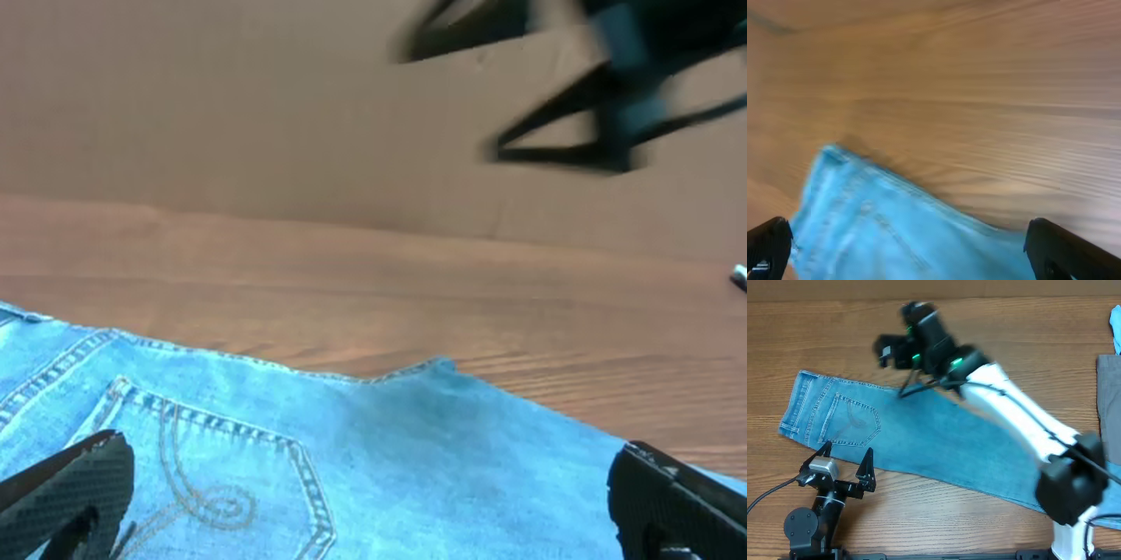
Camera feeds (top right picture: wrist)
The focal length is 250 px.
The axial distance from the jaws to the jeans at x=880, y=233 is 0.175 meters.
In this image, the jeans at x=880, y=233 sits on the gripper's left.
